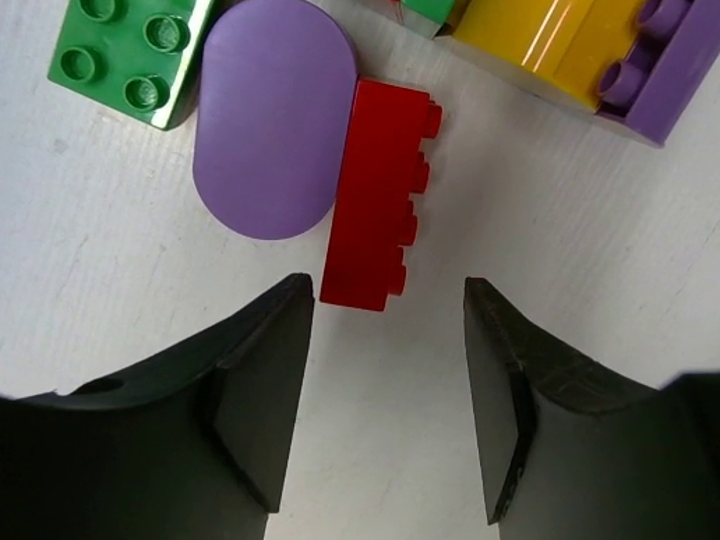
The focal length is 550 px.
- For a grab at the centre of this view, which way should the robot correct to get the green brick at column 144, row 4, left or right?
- left
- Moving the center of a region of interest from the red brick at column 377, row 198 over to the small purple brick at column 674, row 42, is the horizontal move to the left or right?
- right
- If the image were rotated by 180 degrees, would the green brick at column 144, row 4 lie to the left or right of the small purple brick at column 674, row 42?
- right
